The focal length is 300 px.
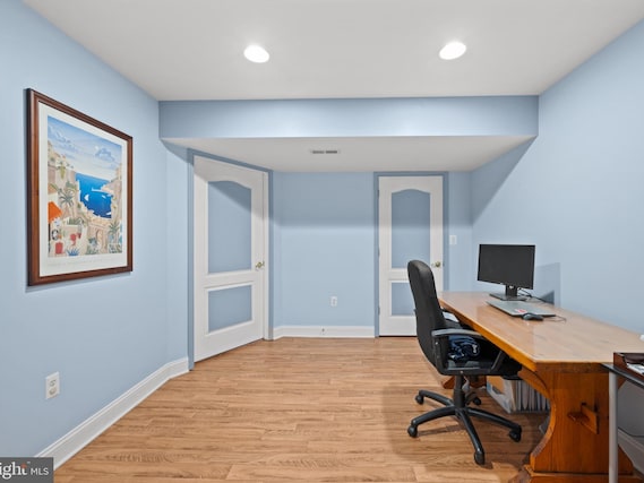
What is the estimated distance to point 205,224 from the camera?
10.2ft

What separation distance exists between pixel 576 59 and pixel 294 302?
345cm

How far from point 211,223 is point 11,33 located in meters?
1.89

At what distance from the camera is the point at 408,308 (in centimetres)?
377

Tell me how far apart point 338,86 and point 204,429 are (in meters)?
2.63

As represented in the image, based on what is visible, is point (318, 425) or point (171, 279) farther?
point (171, 279)

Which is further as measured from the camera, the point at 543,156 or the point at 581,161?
the point at 543,156

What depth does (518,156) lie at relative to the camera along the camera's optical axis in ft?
8.68

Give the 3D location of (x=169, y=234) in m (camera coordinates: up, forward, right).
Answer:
(0.06, 2.79, -1.37)

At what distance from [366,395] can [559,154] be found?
235 centimetres

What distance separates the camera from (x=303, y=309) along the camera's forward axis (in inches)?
152

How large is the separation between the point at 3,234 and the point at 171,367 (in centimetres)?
175

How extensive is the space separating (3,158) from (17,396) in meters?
1.14

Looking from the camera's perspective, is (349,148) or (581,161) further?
(349,148)

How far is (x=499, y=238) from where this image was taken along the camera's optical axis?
2.96 m

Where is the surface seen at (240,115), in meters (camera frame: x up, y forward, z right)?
(1.07, 2.60, -0.69)

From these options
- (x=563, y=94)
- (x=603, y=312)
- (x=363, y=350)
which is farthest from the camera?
(x=363, y=350)

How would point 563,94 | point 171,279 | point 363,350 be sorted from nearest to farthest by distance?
1. point 563,94
2. point 171,279
3. point 363,350

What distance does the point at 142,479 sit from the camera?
163 centimetres

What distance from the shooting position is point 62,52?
1814 millimetres

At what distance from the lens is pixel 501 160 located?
295 centimetres

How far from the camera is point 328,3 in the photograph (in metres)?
1.53

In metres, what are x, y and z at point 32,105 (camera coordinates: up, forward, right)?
(0.69, 1.60, -1.46)
